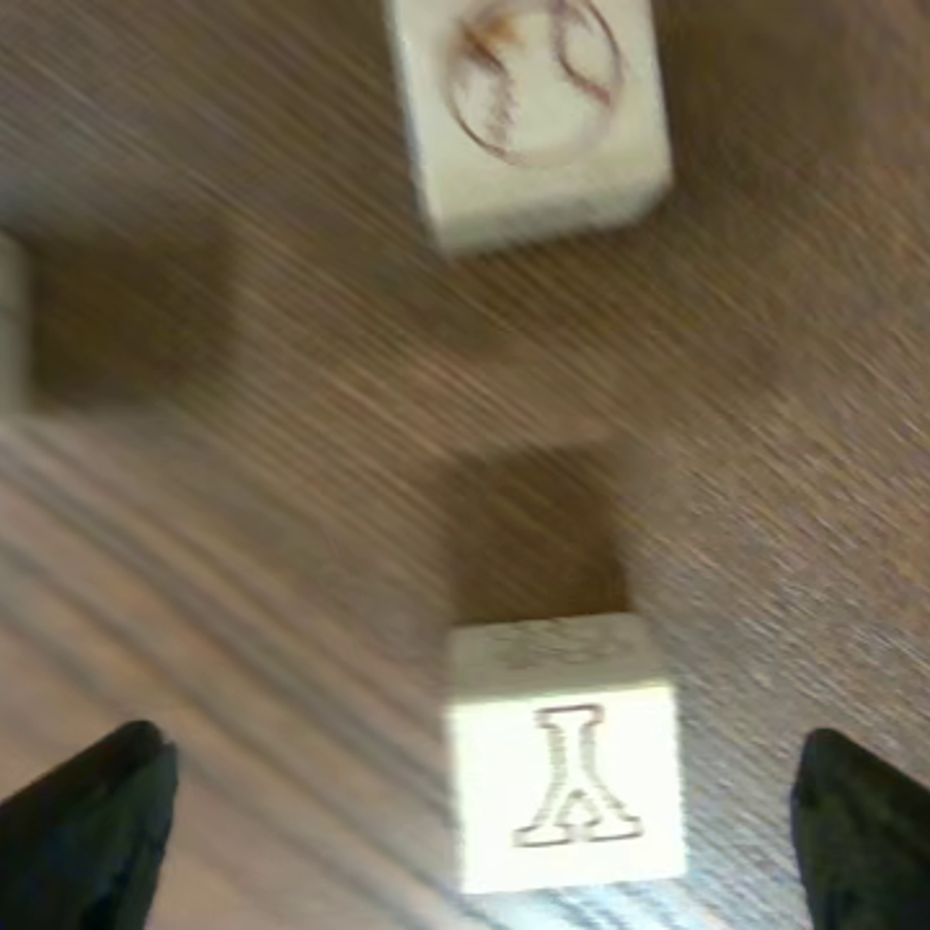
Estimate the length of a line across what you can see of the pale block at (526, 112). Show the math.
True size ~ 3.1 cm
Endpoints: (409, 128), (660, 94)
Size in pixels = sqrt((660 - 409)**2 + (128 - 94)**2) = 253 px
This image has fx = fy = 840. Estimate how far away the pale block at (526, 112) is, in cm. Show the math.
Distance = focal length * true size / size in pixels = 840 * 3.1 / 253 = 10.3 cm
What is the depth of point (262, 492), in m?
0.14
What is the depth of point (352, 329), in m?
0.14
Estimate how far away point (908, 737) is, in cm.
14.5
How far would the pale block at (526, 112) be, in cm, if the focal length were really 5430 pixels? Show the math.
Distance = focal length * true size / size in pixels = 5430 * 3.1 / 253 = 66.5 cm
